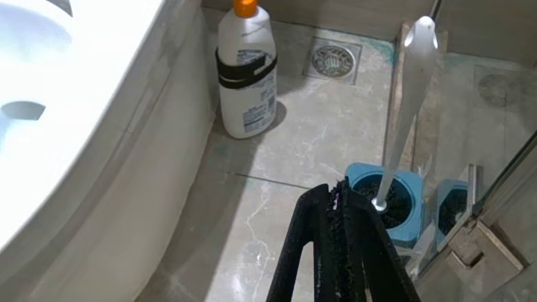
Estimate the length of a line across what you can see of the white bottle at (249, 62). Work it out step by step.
Real size ≈ 8.1 cm
Edges: (217, 62), (276, 62)
Size in pixels = 276 − 217 = 59 px
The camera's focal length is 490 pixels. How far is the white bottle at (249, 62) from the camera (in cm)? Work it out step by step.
Depth = focal length × real size ÷ size in pixels = 490 × 8.1 ÷ 59 = 67.3 cm
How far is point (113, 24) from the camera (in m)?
0.39
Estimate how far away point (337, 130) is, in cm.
83.0
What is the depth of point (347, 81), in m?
0.87
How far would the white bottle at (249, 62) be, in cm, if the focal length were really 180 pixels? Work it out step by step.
Depth = focal length × real size ÷ size in pixels = 180 × 8.1 ÷ 59 = 24.7 cm
